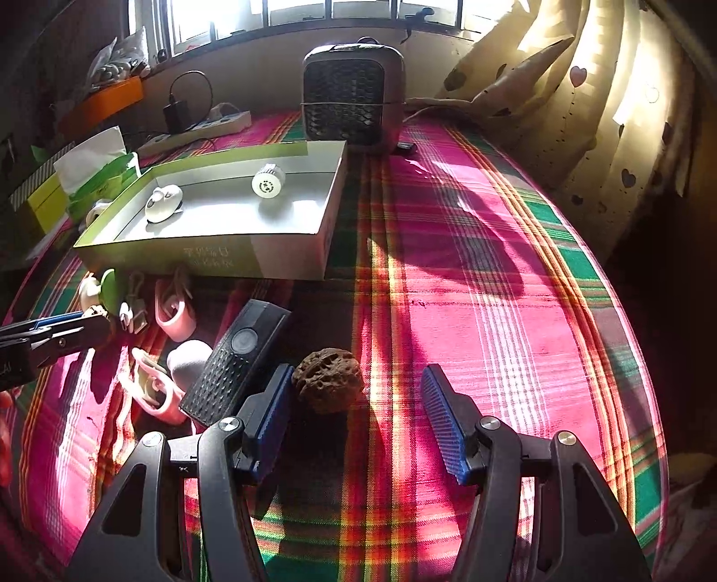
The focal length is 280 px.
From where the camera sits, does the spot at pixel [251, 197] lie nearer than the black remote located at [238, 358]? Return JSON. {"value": false}
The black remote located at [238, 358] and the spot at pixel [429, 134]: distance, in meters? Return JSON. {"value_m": 0.405}
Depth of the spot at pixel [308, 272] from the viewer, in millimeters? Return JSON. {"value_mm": 155}
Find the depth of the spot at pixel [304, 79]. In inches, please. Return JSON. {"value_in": 8.7}
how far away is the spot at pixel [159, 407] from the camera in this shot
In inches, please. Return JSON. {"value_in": 4.1}
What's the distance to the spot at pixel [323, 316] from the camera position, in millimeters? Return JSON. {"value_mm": 146}
